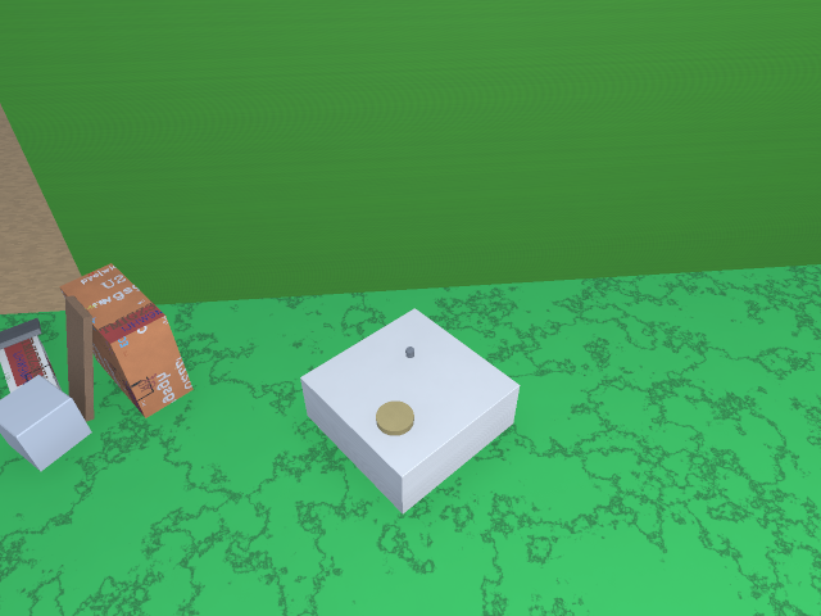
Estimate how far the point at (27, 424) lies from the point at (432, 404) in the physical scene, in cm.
37.9 centimeters
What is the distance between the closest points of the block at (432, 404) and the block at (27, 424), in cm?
22.1 centimeters
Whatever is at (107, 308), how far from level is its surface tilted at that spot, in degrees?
0 deg
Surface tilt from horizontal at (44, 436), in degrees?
90 deg
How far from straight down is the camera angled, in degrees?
48 deg
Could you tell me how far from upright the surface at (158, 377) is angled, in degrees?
0 deg
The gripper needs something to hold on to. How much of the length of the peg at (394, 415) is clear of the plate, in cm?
0.7 centimeters
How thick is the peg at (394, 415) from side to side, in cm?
3.5 centimeters
